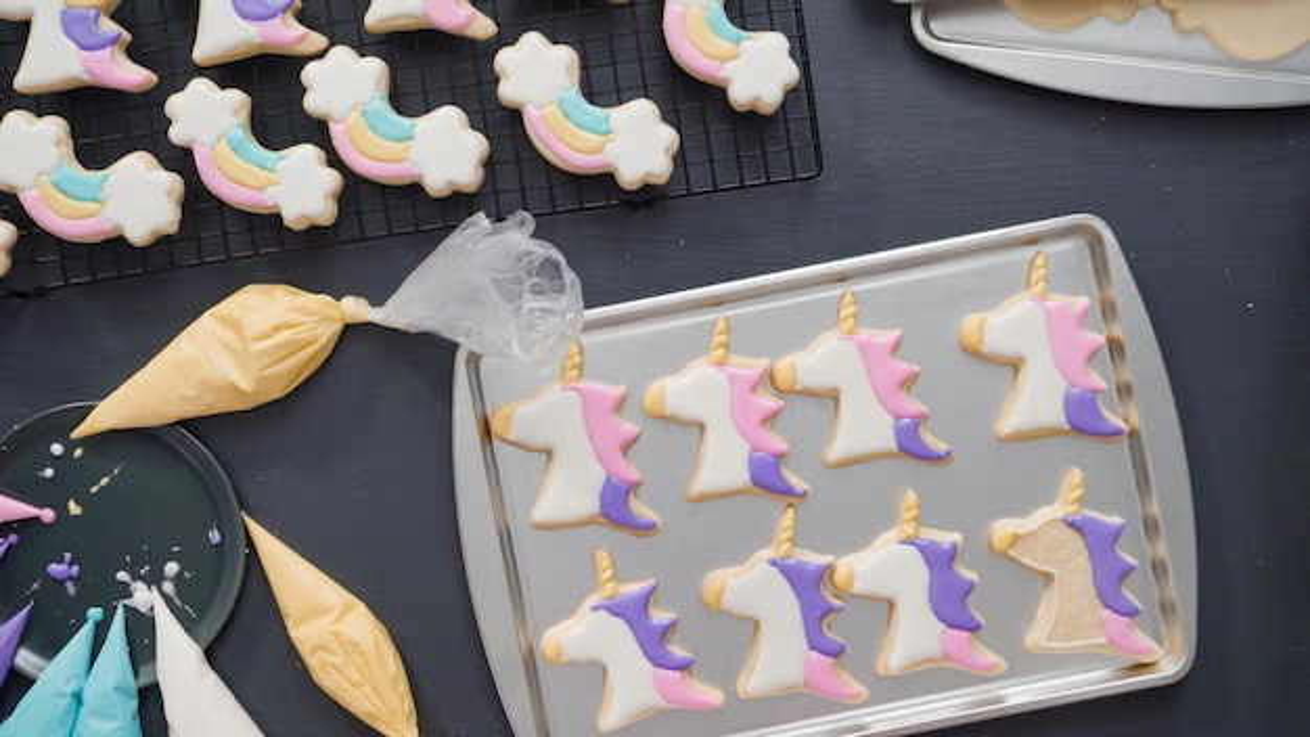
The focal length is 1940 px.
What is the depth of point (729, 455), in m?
1.090
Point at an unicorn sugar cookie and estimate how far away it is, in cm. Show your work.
Pixel: (578, 451)
Edges: (547, 386), (618, 528)
Size in the image = sqrt((618 - 547)^2 + (528 - 386)^2) = 159 px
Physical size ≈ 8.9 cm
Distance = focal length * physical size / size in the image = 1940 * 8.9 / 159 = 108.6 cm
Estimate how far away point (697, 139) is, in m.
1.102
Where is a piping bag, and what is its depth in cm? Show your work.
Pixel: (306, 325)
Edges: (72, 434), (570, 271)
Size in the image = sqrt((570 - 72)^2 + (434 - 271)^2) = 524 px
Physical size ≈ 29.3 cm
Distance = focal length * physical size / size in the image = 1940 * 29.3 / 524 = 108.5 cm
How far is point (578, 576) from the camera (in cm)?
110.3
